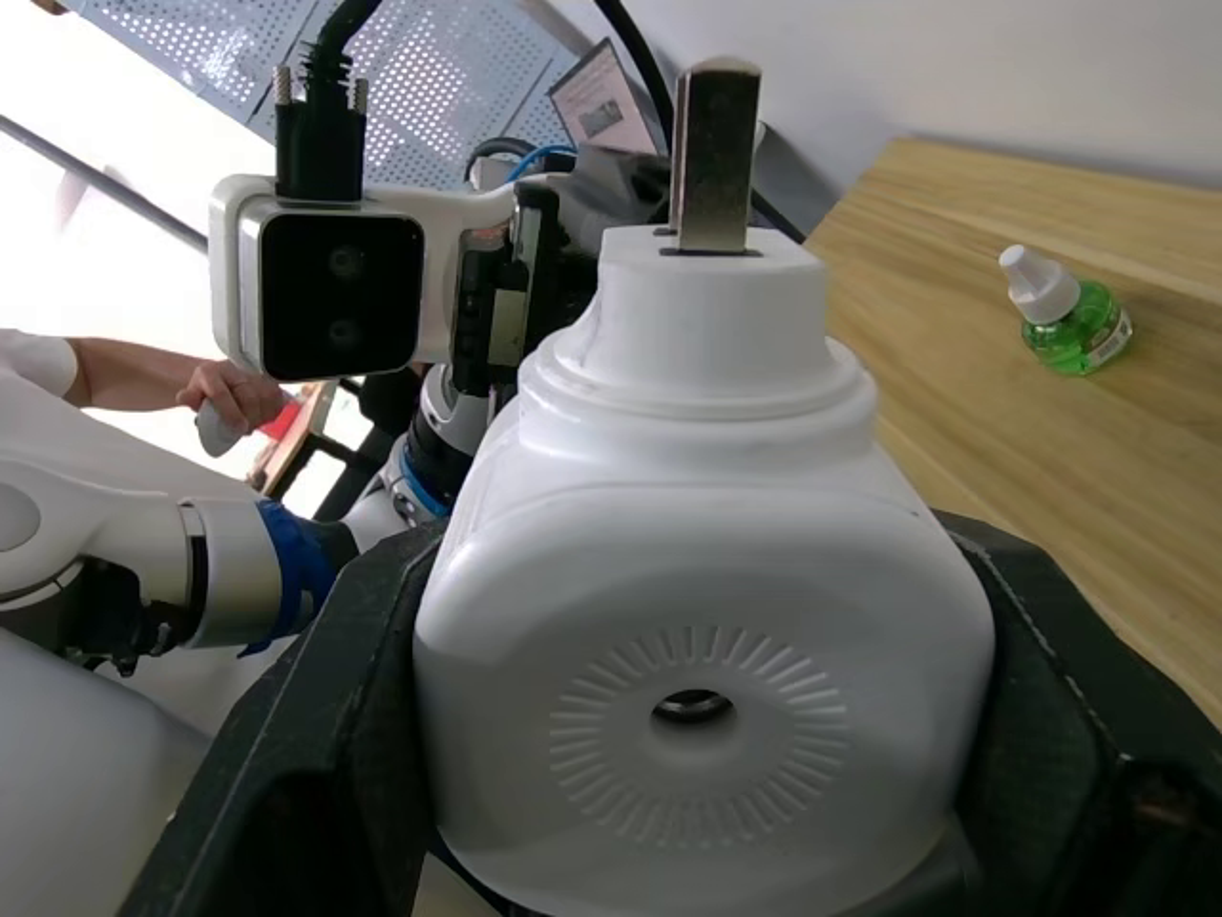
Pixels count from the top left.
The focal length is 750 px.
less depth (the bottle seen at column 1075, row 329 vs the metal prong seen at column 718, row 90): metal prong
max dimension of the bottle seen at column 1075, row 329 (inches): 2.9
